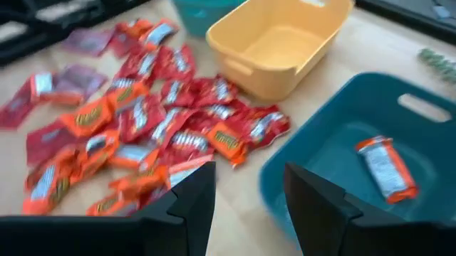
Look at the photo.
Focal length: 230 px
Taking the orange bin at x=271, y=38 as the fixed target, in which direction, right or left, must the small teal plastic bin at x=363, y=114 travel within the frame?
left
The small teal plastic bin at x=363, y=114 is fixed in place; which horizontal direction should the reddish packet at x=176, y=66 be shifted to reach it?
right
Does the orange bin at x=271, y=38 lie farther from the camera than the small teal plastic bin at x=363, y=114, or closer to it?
farther
